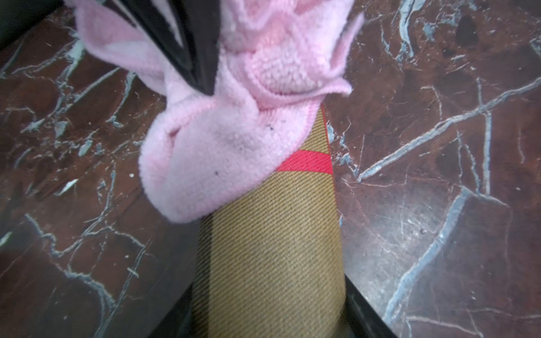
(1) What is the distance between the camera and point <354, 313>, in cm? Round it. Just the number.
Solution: 7
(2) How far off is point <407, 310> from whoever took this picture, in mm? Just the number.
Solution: 97
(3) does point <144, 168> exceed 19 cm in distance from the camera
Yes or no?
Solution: No
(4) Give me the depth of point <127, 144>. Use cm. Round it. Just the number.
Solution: 14
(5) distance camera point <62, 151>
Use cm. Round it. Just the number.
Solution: 14
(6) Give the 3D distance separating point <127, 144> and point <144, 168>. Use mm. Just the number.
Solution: 84
